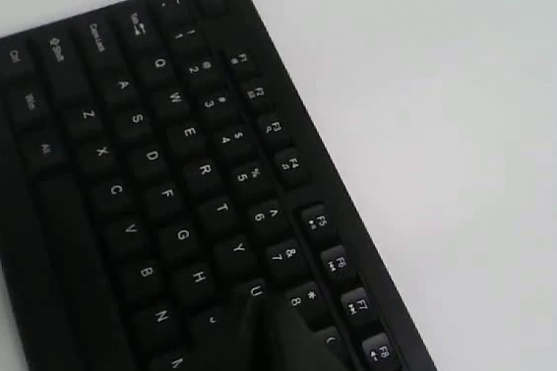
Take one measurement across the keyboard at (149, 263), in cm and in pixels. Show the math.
True size ≈ 14.6 cm
Edge pixels: (12, 304), (352, 204)
Apparent size = √((352 − 12)² + (304 − 204)²) = 354 px
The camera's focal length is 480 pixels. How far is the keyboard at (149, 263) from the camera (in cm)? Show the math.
Depth = focal length × true size ÷ apparent size = 480 × 14.6 ÷ 354 = 19.8 cm
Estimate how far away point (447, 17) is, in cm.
26.8
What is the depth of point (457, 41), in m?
0.264
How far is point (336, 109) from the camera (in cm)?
24.4
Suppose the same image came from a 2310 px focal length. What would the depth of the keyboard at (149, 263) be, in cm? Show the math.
Depth = focal length × true size ÷ apparent size = 2310 × 14.6 ÷ 354 = 95.3 cm
